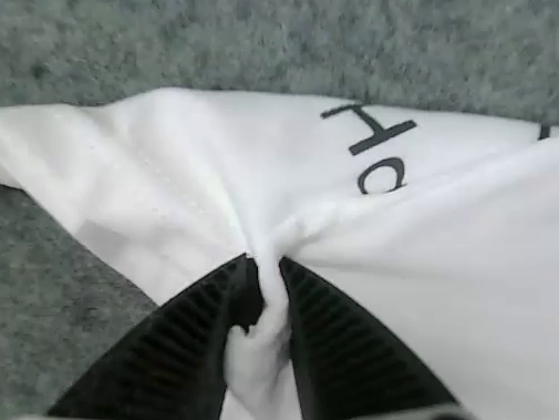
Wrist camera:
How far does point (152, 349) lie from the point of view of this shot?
Approx. 0.099 meters
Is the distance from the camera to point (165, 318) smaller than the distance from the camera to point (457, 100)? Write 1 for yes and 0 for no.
1
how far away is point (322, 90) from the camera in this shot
Approx. 0.147 meters
